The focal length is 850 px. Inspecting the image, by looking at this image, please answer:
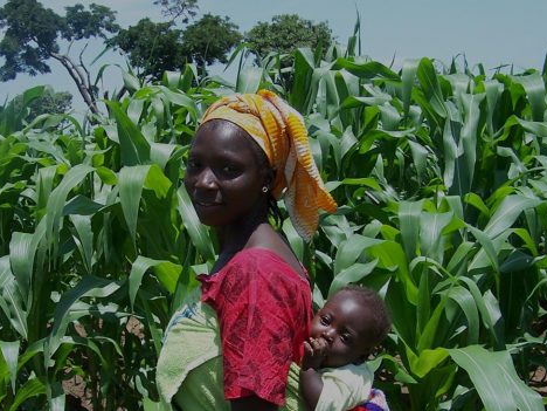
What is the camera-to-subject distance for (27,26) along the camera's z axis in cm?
3822

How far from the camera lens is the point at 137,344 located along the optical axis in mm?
2609

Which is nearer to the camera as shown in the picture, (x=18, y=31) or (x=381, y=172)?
(x=381, y=172)

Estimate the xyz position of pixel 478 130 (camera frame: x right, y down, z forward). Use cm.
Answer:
(67, -25, 283)

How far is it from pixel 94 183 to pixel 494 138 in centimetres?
135

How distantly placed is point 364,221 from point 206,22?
2912 cm

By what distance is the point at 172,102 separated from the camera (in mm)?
2835

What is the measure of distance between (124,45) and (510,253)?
31292 millimetres

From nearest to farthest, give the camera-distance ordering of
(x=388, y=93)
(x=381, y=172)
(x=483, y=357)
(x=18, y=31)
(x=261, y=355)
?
1. (x=261, y=355)
2. (x=483, y=357)
3. (x=381, y=172)
4. (x=388, y=93)
5. (x=18, y=31)

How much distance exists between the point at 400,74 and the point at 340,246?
1.15m

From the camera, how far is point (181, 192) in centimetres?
224

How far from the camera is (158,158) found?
230 cm

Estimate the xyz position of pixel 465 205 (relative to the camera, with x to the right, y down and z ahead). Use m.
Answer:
(0.58, 0.00, 2.59)

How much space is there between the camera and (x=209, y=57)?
31.1 metres

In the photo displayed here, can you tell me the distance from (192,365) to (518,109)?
2.09 metres

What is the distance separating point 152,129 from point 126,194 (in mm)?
746

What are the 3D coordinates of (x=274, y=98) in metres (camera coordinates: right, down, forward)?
(0.00, -0.18, 1.41)

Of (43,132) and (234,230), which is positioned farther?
(43,132)

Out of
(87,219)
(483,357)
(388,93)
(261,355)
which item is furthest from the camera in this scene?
(388,93)

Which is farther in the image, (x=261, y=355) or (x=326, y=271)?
(x=326, y=271)

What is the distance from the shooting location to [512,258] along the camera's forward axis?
224 centimetres

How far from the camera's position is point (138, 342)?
261cm

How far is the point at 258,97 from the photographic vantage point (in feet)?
4.52
